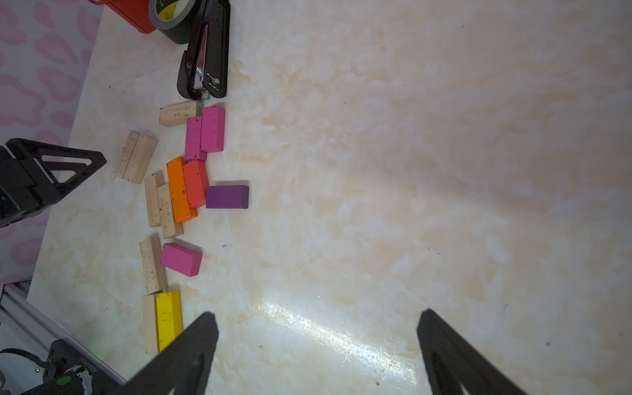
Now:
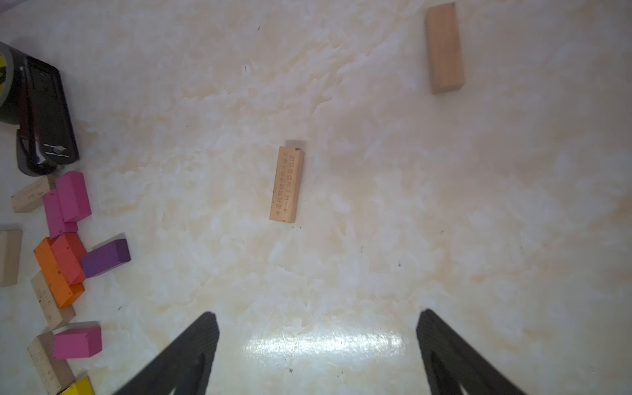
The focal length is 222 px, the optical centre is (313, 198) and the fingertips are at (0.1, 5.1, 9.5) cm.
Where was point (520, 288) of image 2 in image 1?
out of view
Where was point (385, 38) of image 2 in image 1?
[629, 87]
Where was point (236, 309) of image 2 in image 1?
[339, 300]
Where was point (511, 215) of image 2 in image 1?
out of view
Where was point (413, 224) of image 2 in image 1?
[585, 310]
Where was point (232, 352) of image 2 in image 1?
[321, 336]
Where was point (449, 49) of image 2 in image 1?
out of view
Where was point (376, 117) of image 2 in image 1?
[580, 172]
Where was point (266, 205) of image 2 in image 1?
[407, 215]
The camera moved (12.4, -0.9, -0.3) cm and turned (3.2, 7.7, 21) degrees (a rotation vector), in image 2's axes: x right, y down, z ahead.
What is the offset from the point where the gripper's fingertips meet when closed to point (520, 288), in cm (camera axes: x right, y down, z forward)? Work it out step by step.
Same point in image 1: out of view, so can't triangulate
Estimated depth: about 19.8 cm
Right of the camera: about 18.6 cm
Down from the camera: about 7.6 cm
From the fingertips = (right, down, depth) - fingertips = (18.6, 7.6, 19.8) - (0.1, 5.1, 9.5) = (18.5, 2.5, 10.3) cm
Between the fingers? no
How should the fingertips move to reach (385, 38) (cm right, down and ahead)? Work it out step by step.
Same point in image 1: (629, 87)
Lens distortion: small
With the camera's turn undone = (629, 87) rotated by (-3.2, -7.7, -21) degrees = (500, 34)
Shift in x = 500 - 385 = 115 px
Pixels from centre = 500 - 313 = 187 px
Depth = (focal length * move right - pixels from centre * move ahead) / shift = (222 * 12.4 - 187 * (-0.3)) / 115 = (2752.8 - (-56.1)) / 115 = 2808.9 / 115 = 24.4 cm
Right of the camera: about 8.0 cm
Down from the camera: about -16.4 cm
From the fingertips = (right, down, depth) - fingertips = (8.0, -16.4, 24.4) - (0.1, 5.1, 9.5) = (7.9, -21.5, 14.9) cm
Between the fingers? no
